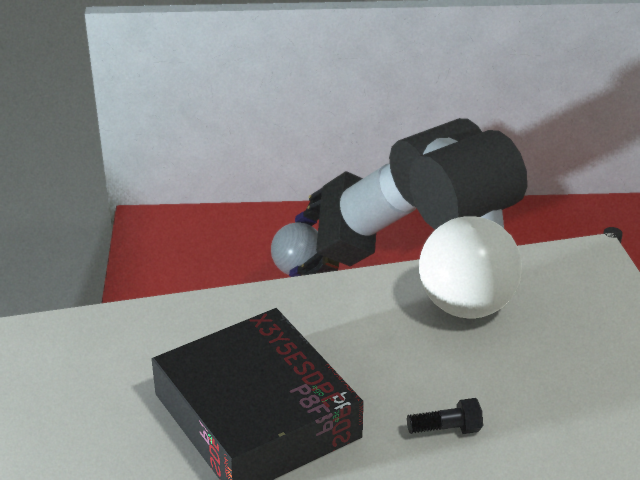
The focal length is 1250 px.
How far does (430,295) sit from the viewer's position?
2.264 feet

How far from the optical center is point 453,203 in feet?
3.712

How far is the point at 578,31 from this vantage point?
1.694 m

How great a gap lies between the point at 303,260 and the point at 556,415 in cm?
88.3

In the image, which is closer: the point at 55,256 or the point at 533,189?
the point at 533,189

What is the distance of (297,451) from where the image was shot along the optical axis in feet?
1.996

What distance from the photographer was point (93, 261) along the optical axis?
115.99 inches

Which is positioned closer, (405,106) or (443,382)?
(443,382)

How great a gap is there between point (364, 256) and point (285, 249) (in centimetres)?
11.6

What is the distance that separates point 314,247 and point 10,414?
88.9 cm

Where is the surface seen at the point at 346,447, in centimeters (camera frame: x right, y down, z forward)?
(1.3, 10.4, 62.8)

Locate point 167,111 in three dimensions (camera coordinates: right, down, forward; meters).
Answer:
(-0.212, -0.179, 1.744)

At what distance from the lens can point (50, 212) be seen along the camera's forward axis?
3101 millimetres

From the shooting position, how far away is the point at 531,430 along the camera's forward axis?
637 mm

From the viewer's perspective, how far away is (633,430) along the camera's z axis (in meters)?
0.637

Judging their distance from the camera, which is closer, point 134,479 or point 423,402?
point 134,479

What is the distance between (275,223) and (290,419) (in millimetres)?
1203

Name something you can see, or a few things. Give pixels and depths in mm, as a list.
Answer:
- bolt (449,418): 628 mm
